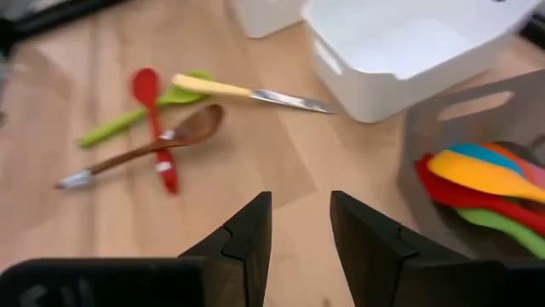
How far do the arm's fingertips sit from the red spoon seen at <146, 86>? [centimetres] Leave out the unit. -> 34
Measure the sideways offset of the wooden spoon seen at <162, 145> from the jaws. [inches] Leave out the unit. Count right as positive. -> -5
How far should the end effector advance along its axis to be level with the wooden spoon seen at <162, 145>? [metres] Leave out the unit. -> 0.21
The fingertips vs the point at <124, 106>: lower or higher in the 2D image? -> lower
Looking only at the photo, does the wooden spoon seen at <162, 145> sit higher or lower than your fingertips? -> higher
